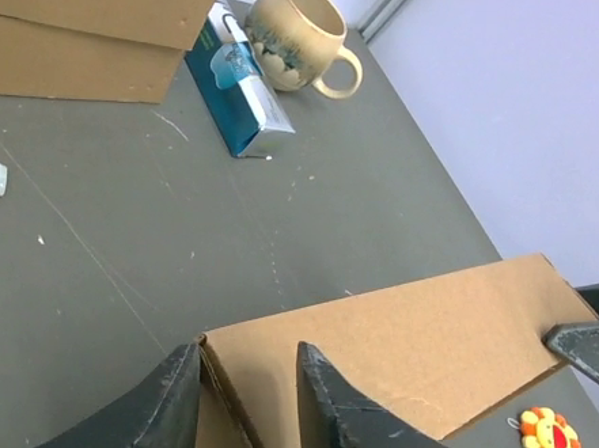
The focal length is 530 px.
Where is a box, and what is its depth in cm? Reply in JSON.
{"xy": [250, 117], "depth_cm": 47.7}
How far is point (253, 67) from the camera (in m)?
0.500
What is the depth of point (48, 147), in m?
0.383
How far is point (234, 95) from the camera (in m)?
0.488
